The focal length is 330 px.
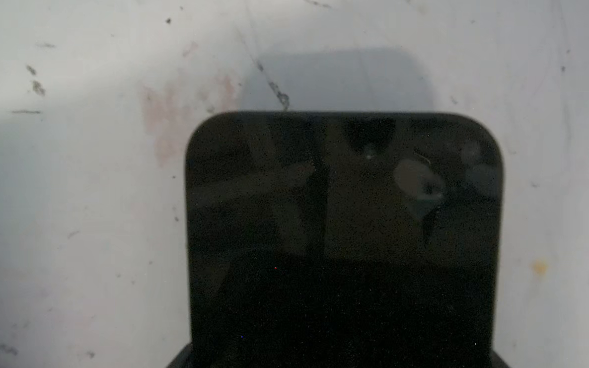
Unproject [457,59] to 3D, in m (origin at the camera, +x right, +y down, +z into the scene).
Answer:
(0.047, -0.033, 0.090)

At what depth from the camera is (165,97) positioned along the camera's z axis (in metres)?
0.100

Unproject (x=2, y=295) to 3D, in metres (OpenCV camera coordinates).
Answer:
(-0.084, 0.030, 0.109)

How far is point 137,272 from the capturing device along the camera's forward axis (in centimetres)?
10.4

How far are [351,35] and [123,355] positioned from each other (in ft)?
0.358

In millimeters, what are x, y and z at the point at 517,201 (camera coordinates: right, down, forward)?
(64, 5, 90)

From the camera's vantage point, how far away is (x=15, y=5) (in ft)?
0.341

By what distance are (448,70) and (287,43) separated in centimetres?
4.7

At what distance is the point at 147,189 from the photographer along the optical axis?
10.2 centimetres

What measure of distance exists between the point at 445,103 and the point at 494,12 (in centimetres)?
2.8

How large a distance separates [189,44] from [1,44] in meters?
0.055

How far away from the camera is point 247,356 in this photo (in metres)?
0.079

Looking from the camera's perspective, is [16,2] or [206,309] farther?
[16,2]

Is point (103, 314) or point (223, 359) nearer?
point (223, 359)

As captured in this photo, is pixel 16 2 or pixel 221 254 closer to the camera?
pixel 221 254

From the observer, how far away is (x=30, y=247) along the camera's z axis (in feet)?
0.353

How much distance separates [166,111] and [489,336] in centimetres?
9.8

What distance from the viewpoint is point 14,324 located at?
10.9cm

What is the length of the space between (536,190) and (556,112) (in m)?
0.022

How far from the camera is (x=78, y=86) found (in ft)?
0.338

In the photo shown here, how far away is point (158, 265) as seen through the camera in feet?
0.339
